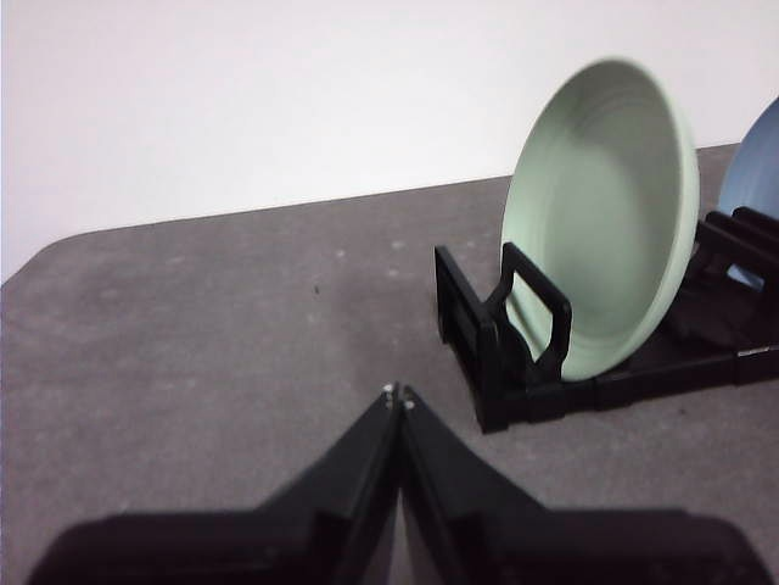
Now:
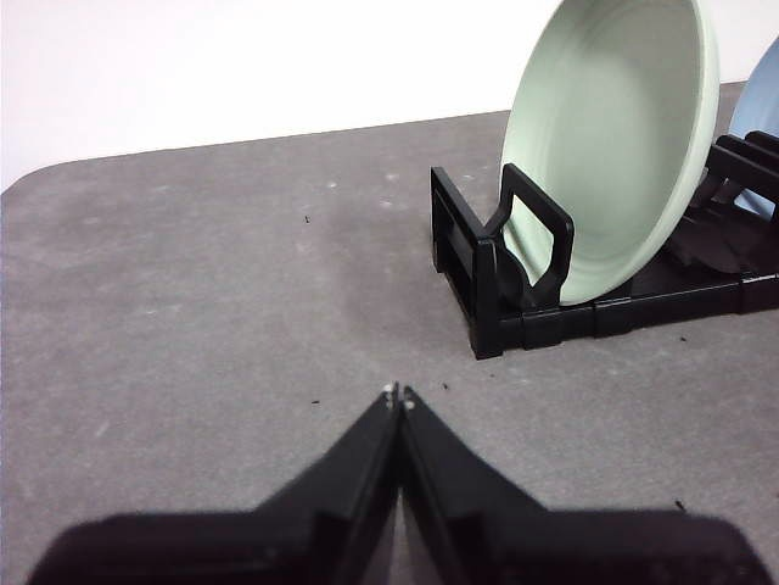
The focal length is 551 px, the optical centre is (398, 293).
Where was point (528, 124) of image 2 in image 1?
[526, 203]
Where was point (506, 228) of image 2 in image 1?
[508, 301]
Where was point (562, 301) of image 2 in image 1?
[564, 377]
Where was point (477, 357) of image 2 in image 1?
[484, 431]
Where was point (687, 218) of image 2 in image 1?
[682, 290]
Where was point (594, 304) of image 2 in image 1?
[595, 379]
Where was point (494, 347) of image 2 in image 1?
[500, 421]
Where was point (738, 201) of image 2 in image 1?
[730, 272]
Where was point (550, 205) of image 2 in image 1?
[548, 286]
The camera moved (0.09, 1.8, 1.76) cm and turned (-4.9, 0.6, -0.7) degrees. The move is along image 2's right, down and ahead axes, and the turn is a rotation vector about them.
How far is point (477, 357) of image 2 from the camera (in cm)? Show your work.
Same point in image 1: (484, 431)
Lens distortion: small
With the camera's turn undone = (484, 431) rotated by (4.9, -0.6, 0.7) degrees = (475, 383)
Shift in y = 383 - 357 = 26 px
Pixels from centre = 383 - 293 = 90 px
Depth = (focal length * move down - pixels from centre * move ahead) / shift = (551 * 1.8 - 90 * 1.76) / 26 = (991.8 - 158.4) / 26 = 833.4 / 26 = 32.1 cm
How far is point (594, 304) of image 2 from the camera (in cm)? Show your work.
Same point in image 1: (595, 379)
Lens distortion: small
With the camera's turn undone = (595, 379) rotated by (4.9, -0.6, 0.7) degrees = (586, 333)
Shift in y = 333 - 304 = 29 px
Pixels from centre = 333 - 293 = 40 px
Depth = (focal length * move down - pixels from centre * move ahead) / shift = (551 * 1.8 - 40 * 1.76) / 29 = (991.8 - 70.4) / 29 = 921.4 / 29 = 31.8 cm
